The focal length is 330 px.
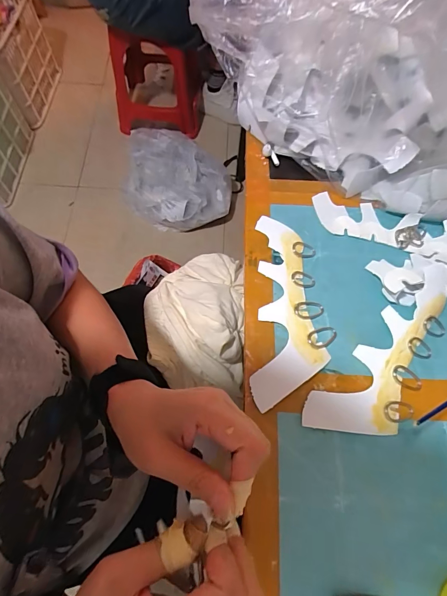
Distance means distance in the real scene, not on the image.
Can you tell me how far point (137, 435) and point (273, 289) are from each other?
227 mm

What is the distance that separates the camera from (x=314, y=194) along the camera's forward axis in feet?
1.467

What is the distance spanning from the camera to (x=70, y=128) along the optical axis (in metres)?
1.436

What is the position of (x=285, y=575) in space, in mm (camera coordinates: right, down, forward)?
(54, 240, 285)

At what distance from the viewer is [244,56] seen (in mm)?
395

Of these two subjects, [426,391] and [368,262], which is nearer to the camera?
[426,391]

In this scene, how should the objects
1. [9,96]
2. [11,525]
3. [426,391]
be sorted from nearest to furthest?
1. [11,525]
2. [426,391]
3. [9,96]

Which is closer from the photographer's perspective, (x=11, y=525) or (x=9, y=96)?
(x=11, y=525)

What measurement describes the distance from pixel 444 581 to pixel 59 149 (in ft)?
5.476

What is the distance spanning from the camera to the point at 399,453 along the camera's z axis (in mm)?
326

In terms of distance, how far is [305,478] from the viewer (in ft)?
1.037

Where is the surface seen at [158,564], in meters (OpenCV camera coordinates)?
(-0.038, 0.155, 0.192)

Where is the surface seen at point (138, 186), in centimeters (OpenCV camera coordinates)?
(-31.7, -41.8, 122.8)

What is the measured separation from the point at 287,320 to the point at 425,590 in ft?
0.863

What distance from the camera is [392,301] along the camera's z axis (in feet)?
1.257

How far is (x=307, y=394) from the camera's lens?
34.3 centimetres

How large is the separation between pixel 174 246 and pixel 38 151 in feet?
2.161

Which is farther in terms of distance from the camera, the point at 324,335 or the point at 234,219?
the point at 234,219

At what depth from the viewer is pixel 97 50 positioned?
139.1 centimetres

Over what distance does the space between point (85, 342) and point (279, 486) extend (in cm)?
23.4

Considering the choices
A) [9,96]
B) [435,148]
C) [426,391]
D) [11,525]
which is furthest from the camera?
[9,96]

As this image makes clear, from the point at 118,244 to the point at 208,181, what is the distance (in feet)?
1.502

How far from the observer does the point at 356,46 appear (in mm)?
347
